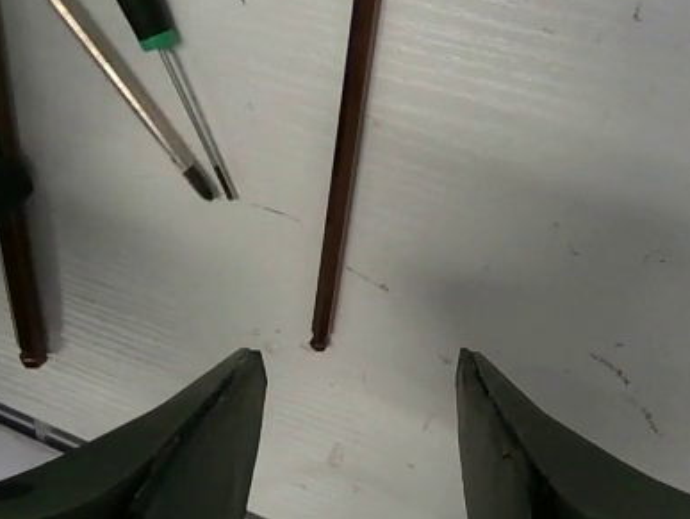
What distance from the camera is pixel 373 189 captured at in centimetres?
20.5

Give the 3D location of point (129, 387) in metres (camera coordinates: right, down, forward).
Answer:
(-0.091, 0.054, 0.298)

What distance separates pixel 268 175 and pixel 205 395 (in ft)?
0.373

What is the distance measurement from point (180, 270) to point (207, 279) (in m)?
0.011

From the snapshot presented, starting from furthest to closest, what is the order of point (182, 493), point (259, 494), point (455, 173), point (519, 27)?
point (259, 494)
point (455, 173)
point (519, 27)
point (182, 493)

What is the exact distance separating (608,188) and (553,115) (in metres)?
0.024

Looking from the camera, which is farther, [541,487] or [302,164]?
[302,164]

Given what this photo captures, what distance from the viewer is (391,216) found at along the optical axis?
207mm

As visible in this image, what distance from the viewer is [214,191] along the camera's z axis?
228 millimetres

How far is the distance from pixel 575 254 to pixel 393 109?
2.51 inches

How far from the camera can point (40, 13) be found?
0.220 meters

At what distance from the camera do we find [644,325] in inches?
7.57

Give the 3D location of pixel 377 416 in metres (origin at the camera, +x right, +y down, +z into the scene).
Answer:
(0.012, 0.057, 0.251)

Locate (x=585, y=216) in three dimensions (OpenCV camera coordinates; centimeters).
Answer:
(6.5, -1.1, 18.4)

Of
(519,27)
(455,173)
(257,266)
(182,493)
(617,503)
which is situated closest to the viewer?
(617,503)

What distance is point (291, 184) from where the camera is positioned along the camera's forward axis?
0.708 feet

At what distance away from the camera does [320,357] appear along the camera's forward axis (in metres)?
0.247

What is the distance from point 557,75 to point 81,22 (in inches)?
5.57

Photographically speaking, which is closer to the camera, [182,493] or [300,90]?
[182,493]

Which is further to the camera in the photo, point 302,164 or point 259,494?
point 259,494

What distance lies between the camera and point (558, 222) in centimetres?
18.8

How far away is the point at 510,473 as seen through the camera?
0.084 m

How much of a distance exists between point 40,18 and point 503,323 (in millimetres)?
170
